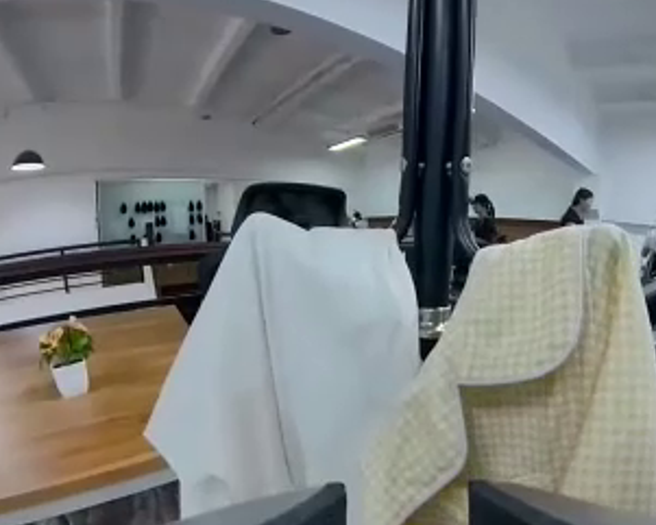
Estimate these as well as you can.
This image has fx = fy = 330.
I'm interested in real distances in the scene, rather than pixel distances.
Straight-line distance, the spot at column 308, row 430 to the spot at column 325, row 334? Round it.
roughly 7cm
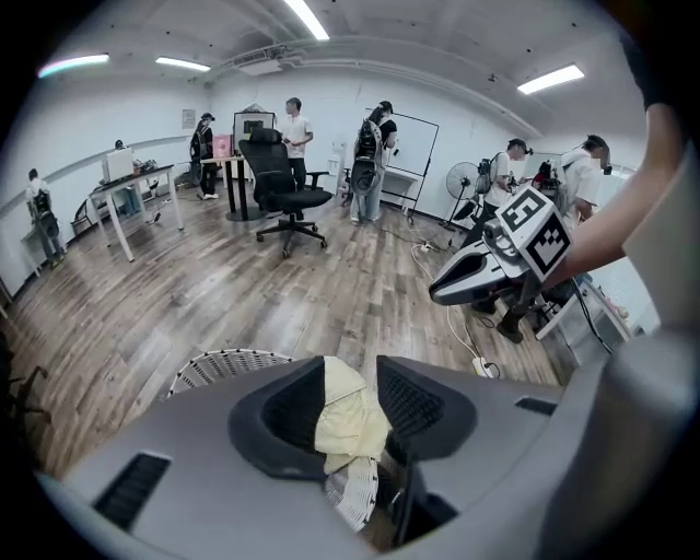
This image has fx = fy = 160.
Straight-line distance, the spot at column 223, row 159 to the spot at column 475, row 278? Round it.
roughly 202cm
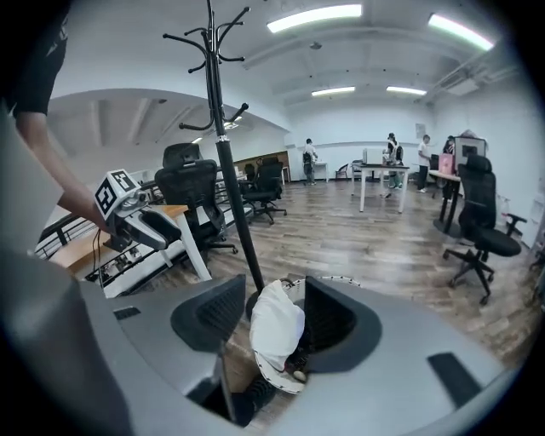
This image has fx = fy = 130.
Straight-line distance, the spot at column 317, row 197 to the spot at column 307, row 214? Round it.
roughly 105cm
